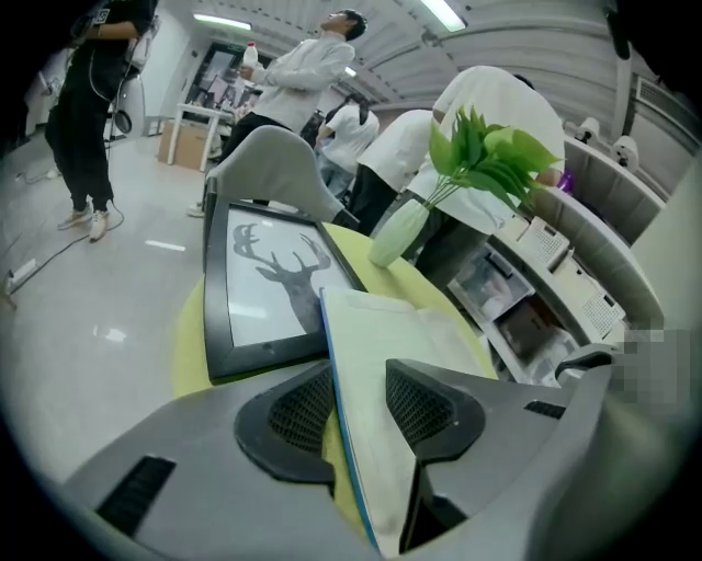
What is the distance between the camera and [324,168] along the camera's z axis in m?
1.381

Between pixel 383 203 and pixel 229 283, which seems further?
pixel 383 203

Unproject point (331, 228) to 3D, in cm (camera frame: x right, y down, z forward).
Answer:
(-4.6, -9.7, 30.4)

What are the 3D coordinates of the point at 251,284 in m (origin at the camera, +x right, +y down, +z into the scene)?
(-0.080, 0.004, 0.115)

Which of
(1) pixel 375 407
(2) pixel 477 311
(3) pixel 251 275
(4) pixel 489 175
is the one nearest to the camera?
(1) pixel 375 407

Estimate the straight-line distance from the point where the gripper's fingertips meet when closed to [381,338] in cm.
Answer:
2.1

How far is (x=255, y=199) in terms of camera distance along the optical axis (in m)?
0.541

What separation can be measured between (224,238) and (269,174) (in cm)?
55.8

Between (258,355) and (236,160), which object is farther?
(236,160)

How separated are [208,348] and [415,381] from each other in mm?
107

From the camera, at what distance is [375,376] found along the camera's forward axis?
11.0cm

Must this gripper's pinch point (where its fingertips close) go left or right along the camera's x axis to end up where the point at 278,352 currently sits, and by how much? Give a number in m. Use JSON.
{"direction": "left", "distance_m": 0.054}

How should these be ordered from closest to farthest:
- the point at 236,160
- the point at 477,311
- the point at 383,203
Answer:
the point at 236,160
the point at 477,311
the point at 383,203

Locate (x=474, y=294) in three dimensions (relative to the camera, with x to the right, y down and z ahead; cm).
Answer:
(68.7, 8.7, 84.2)

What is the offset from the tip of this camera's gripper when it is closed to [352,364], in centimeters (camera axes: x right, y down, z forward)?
(-1.1, 1.1, 0.7)

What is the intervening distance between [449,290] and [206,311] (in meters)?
1.167

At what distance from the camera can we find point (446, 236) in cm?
58.8

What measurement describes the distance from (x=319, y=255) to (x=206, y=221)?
29.0 cm

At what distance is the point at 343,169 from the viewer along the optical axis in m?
1.394

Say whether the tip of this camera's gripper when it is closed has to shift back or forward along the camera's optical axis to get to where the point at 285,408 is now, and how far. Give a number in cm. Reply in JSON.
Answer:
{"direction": "back", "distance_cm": 5.2}

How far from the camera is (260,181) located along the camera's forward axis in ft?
1.646

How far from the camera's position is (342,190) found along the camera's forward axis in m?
1.548

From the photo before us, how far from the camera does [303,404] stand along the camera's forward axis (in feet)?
0.226

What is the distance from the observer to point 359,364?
118 millimetres

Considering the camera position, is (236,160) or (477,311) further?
(477,311)

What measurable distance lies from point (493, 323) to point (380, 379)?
1.114m

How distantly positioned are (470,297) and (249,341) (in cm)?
106.6
